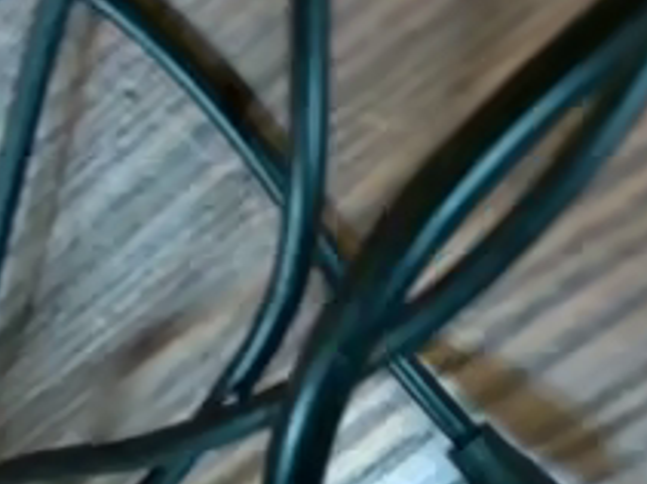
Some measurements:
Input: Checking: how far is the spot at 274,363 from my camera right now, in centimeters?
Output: 12.0 centimeters
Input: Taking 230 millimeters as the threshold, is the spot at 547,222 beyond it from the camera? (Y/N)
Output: N
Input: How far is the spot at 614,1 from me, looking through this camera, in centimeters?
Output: 9.6 centimeters
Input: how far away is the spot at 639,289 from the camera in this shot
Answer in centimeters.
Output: 10.7 centimeters
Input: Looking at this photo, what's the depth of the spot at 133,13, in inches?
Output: 4.2 inches
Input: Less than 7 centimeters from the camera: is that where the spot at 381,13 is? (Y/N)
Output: N
